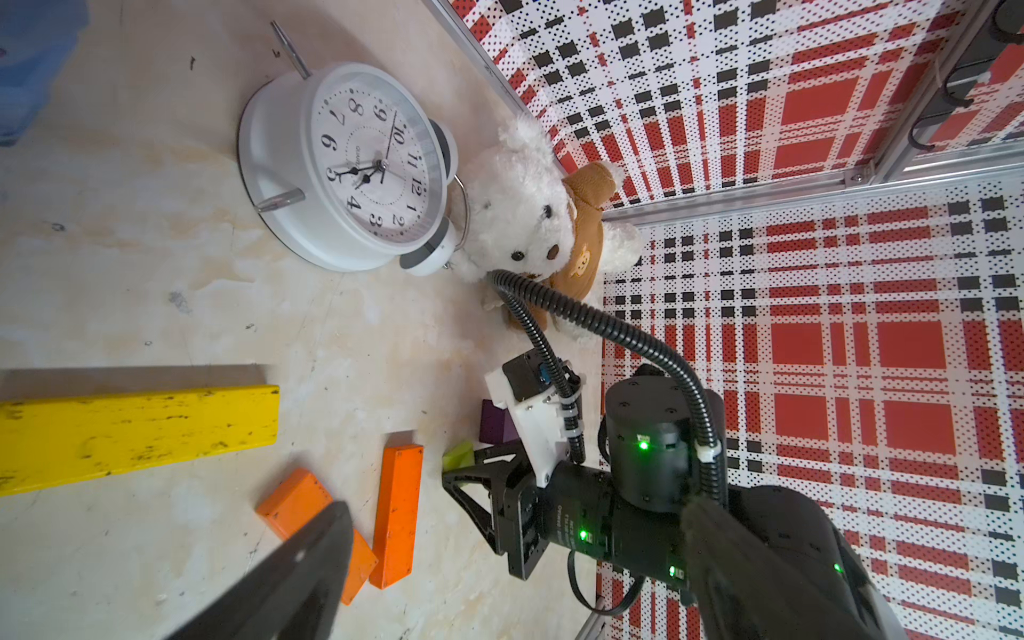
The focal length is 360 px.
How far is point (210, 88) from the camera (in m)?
0.184
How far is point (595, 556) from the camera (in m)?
0.259
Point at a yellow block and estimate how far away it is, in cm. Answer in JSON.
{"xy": [161, 421], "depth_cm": 15.6}
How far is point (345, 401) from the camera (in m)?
0.246
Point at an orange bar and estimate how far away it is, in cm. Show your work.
Position in the image: (403, 458)
Edge pixels: (377, 514), (416, 518)
Apparent size = √((416 - 377)² + (518 - 514)²) = 39 px
Actual size ≈ 3.0 cm
Depth = focal length × actual size / apparent size = 360 × 3.0 / 39 = 27.7 cm
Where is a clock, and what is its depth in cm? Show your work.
Position in the image: (346, 163)
Edge pixels: (308, 260), (390, 76)
Apparent size = √((390 - 308)² + (260 - 76)²) = 201 px
Actual size ≈ 11.4 cm
Depth = focal length × actual size / apparent size = 360 × 11.4 / 201 = 20.4 cm
